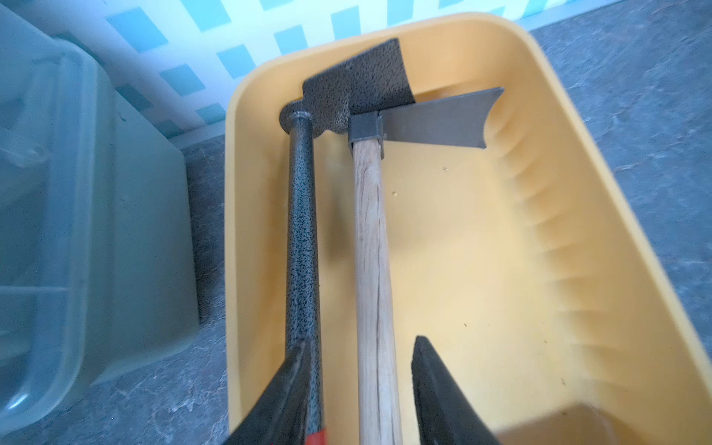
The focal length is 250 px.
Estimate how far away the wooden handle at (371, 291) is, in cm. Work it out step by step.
Actual size ~ 2.4 cm
Edges: (355, 292), (391, 290)
Size in the image = sqrt((391 - 355)**2 + (292 - 290)**2) = 36 px
Depth = focal length * actual size / size in the image = 250 * 2.4 / 36 = 16.7 cm
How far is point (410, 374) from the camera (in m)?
0.195
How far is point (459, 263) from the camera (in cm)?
21.6
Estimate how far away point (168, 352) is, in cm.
17.6
